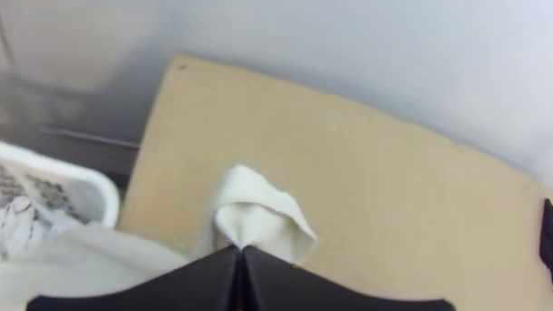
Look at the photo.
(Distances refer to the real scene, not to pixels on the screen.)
d(the spot at (504, 150), the spot at (321, 214)):
61 cm
depth of the spot at (321, 214):
44 cm
depth to the spot at (5, 65):
50 cm
depth of the spot at (282, 155):
46 cm
